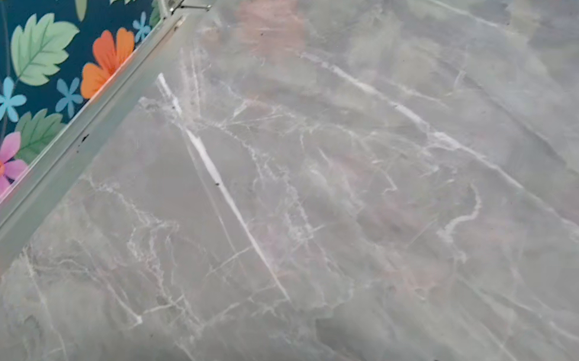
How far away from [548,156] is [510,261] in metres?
0.08

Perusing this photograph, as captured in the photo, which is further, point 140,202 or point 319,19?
point 319,19

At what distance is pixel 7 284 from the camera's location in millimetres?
186

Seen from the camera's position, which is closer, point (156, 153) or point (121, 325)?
point (121, 325)

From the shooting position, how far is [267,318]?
182 mm

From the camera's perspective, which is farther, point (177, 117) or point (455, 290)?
point (177, 117)

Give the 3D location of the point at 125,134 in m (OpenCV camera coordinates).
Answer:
(-0.121, -0.032, 0.273)

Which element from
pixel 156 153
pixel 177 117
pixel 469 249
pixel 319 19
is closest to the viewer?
pixel 469 249

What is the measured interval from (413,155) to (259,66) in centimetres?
14.1

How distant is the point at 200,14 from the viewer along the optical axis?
0.40 m

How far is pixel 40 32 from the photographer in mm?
290

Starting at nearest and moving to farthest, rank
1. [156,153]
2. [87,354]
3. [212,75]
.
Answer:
[87,354]
[156,153]
[212,75]

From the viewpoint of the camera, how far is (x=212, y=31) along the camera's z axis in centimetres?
37.5

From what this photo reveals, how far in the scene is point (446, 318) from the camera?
0.617 ft

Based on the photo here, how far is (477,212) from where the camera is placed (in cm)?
22.9

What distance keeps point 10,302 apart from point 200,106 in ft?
0.58

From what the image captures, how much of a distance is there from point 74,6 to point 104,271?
0.24 metres

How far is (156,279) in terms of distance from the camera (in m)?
0.19

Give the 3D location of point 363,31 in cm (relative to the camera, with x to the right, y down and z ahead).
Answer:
(5.7, -11.9, 36.3)

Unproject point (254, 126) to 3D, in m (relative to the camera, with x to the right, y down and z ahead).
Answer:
(-0.027, -0.034, 0.275)

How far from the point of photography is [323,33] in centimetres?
36.4

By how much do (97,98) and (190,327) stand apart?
0.22 meters

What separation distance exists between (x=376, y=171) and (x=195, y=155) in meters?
0.11
